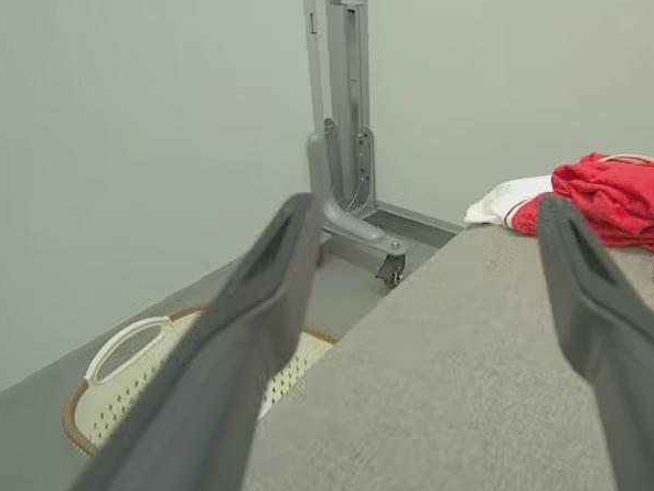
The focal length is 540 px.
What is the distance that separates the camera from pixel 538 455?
27.4 cm

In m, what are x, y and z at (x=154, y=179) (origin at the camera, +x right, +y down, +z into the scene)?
(-0.240, -0.096, 0.800)

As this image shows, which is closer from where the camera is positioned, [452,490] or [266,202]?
[452,490]

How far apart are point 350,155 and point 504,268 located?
0.732 metres

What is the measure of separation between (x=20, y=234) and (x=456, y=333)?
0.563 m

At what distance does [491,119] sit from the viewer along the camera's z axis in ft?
2.913

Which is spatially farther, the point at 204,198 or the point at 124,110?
the point at 204,198

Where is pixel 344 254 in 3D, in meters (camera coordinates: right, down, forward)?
(0.037, 0.016, 1.081)

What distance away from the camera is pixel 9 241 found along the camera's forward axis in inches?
27.15

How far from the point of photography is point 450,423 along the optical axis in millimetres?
302

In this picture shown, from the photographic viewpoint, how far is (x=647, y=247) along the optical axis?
0.403m

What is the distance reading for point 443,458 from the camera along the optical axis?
285mm

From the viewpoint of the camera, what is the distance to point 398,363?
0.351m

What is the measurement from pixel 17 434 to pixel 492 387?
0.668 metres

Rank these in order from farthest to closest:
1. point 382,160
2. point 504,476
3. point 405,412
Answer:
point 382,160 > point 405,412 > point 504,476

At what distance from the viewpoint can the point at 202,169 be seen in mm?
854

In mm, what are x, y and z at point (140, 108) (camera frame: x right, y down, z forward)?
(-247, -185, 748)

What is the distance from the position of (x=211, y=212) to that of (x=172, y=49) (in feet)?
0.857

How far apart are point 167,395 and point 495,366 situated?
0.961ft

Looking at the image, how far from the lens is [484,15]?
0.810m

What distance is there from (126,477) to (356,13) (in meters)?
1.010

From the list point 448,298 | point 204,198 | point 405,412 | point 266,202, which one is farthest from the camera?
point 266,202

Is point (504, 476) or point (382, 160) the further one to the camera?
point (382, 160)
